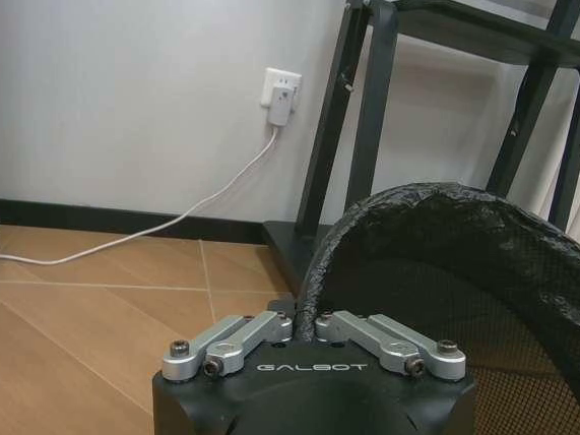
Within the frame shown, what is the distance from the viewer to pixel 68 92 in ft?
2.63

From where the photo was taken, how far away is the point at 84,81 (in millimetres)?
800

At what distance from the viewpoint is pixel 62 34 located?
0.76 m

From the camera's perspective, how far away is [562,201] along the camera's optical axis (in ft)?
2.92

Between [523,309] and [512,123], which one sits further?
[512,123]

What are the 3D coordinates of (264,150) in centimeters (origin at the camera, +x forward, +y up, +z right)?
(95.3, 15.9, -6.2)

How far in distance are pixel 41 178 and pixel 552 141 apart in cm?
122.1

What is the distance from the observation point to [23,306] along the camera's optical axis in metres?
0.63

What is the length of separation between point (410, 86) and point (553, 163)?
416 mm

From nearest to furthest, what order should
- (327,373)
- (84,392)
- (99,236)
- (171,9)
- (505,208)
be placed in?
(327,373)
(505,208)
(84,392)
(171,9)
(99,236)

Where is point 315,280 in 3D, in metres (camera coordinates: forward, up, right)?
(0.200, -0.031, 0.012)

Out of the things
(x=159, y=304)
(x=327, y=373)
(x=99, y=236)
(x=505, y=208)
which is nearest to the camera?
(x=327, y=373)

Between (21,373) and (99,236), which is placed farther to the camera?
(99,236)

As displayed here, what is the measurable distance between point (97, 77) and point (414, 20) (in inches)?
24.85

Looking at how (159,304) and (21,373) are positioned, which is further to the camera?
(159,304)

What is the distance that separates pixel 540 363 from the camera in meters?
0.26

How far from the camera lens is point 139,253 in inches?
34.19

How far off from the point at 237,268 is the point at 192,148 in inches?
11.51

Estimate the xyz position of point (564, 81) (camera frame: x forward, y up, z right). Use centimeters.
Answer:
(102.2, 34.3, 69.3)

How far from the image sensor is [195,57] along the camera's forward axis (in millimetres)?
840

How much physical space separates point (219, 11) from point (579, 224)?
3.574ft

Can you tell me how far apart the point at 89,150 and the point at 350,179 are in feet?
1.86

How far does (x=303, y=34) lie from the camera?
0.88 meters
